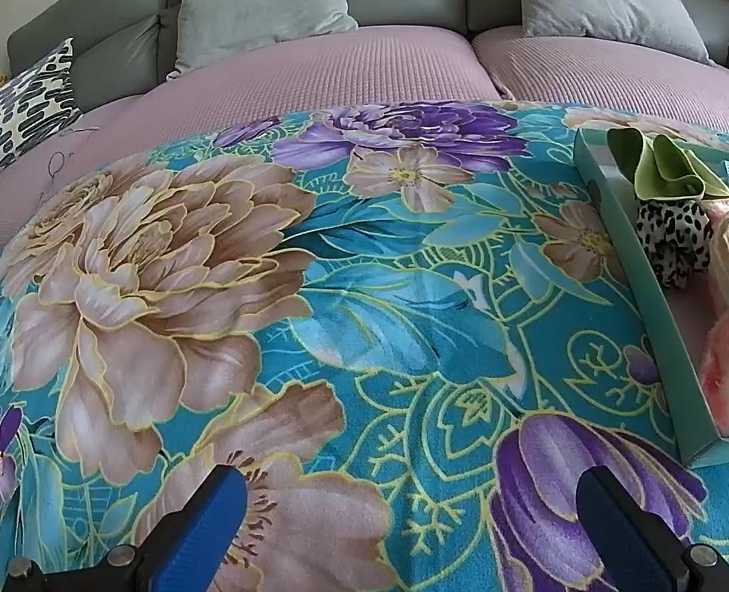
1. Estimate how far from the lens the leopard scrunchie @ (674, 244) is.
It's about 15.1 cm away.
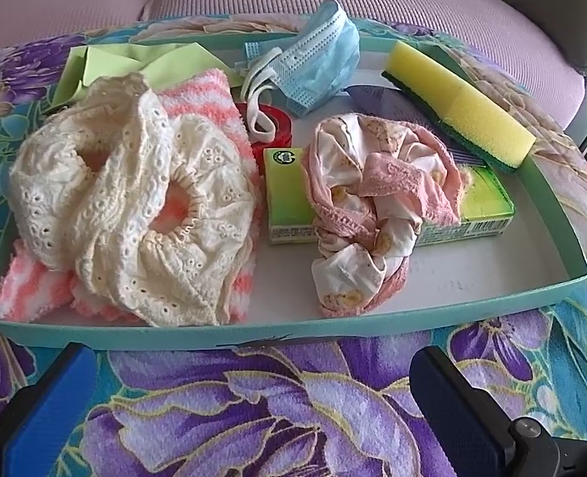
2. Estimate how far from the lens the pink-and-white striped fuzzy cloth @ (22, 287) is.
It's about 12.2 cm away.
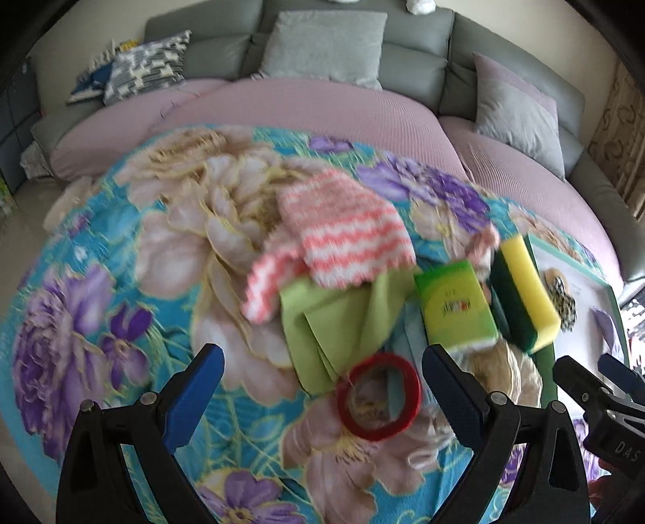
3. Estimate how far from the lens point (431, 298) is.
It's about 15.6 cm away.
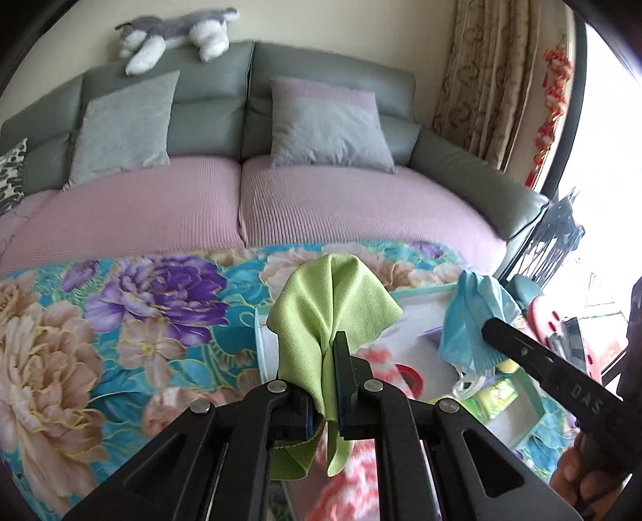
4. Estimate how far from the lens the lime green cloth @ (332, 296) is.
It's about 12.2 cm away.
